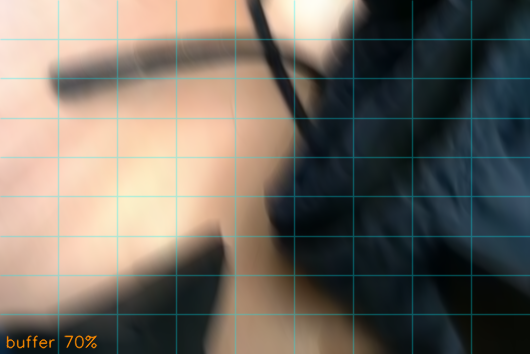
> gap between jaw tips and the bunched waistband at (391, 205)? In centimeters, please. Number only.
2.6
